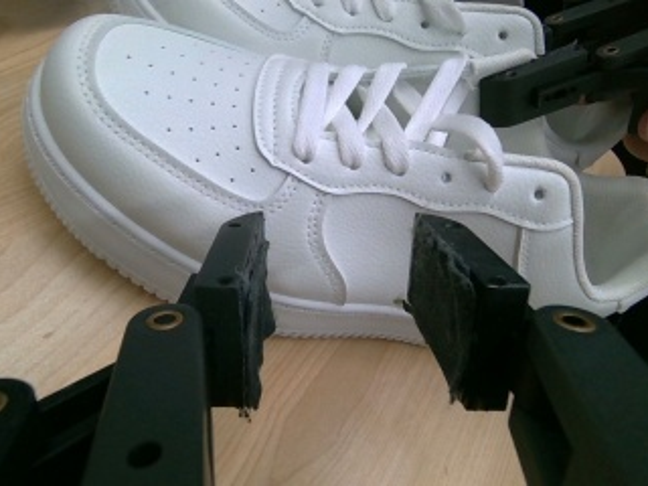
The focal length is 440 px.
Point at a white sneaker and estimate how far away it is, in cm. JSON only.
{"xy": [189, 132], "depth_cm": 14.4}
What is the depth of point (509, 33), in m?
0.183
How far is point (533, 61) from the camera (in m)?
0.181
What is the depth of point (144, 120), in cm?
14.1
